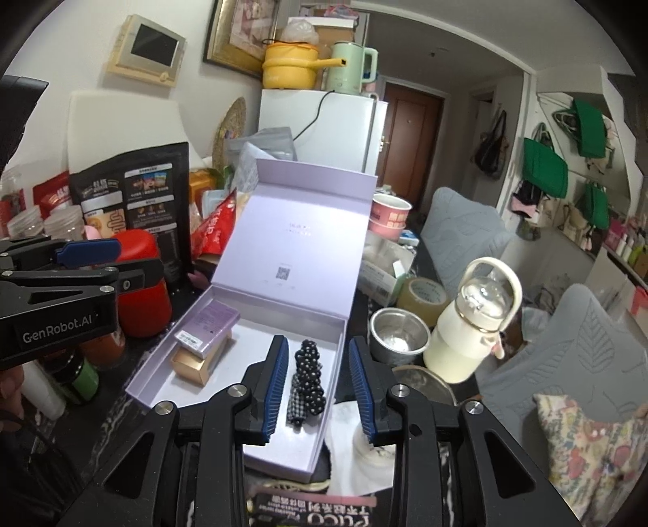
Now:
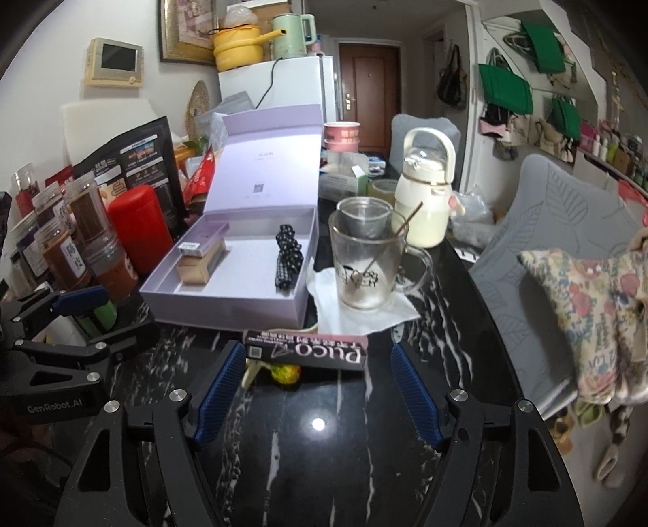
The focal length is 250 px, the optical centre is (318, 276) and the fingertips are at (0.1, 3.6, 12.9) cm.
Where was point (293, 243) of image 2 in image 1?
[315, 375]
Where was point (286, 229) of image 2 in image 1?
[310, 353]
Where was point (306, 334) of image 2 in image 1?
[317, 495]
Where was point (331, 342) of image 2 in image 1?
[342, 508]
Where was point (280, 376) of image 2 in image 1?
out of view
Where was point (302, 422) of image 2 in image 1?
out of view
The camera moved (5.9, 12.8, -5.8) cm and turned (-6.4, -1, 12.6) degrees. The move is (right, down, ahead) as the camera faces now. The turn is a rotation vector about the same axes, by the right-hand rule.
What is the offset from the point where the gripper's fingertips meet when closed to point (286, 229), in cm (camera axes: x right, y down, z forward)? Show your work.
In image 1: (310, 353)
Lens distortion: small
With the camera's turn undone = (310, 353) rotated by (6.4, 1, -12.6) degrees = (328, 323)
Shift in y = 323 − 229 = 94 px
Pixels from centre = 323 − 276 = 47 px
Depth = (focal length × move down − pixels from centre × move ahead) / shift = (250 × 12.8 − 47 × (-5.8)) / 94 = (3200 − (-272.6)) / 94 = 3472.6 / 94 = 36.9 cm
Right of the camera ≈ -4.8 cm
Down from the camera ≈ -7.1 cm
From the fingertips = (right, down, depth) − fingertips = (-4.8, -7.1, 36.9) − (0.1, 3.6, 12.9) = (-4.9, -10.7, 24.0) cm
Is that point where the fingertips would close? no
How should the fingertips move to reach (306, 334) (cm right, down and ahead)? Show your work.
In image 1: (317, 495)
Lens distortion: too large to triangulate
Estimated depth ≈ 25.4 cm
Right of the camera = (x − centre x) × depth / focal length = (306 − 318) × 25.4 / 250 = -1.2 cm
Down from the camera = (y − centre y) × depth / focal length = (334 − 276) × 25.4 / 250 = 5.9 cm
From the fingertips = (right, down, depth) − fingertips = (-1.2, 5.9, 25.4) − (0.1, 3.6, 12.9) = (-1.3, 2.3, 12.5) cm
Is that point where the fingertips would close? no
